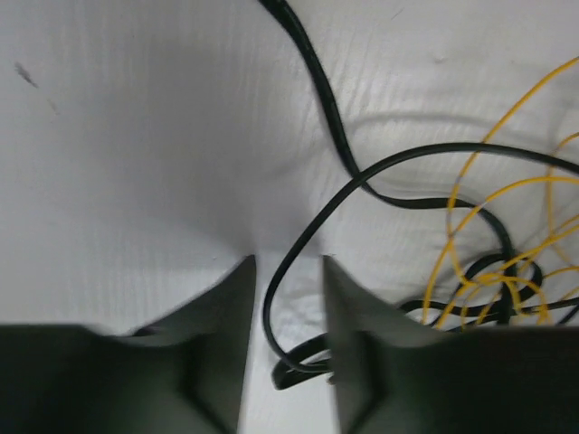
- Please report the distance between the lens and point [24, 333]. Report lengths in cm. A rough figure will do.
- About 3 cm.
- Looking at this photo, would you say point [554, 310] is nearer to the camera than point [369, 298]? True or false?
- False.
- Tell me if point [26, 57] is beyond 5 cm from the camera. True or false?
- True.
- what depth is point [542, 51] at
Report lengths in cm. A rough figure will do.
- About 13 cm.
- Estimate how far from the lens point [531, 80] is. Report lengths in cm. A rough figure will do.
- About 13 cm.
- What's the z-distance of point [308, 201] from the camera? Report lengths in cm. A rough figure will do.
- About 14 cm.
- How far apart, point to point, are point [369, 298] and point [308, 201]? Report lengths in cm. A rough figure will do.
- About 6 cm.
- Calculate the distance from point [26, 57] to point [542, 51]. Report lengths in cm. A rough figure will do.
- About 18 cm.
